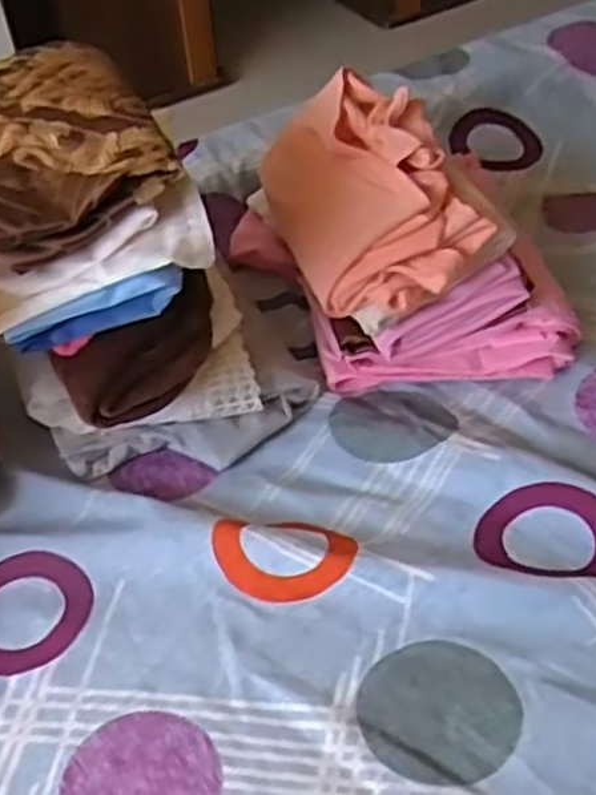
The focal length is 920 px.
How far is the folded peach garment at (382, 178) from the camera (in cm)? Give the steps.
Edge pixels: (307, 101), (439, 297)
True size: about 19.2 cm
Size in the image = sqrt((439 - 307)^2 + (297 - 101)^2) = 236 px
Distance from the camera = focal length * true size / size in the image = 920 * 19.2 / 236 = 74.8 cm
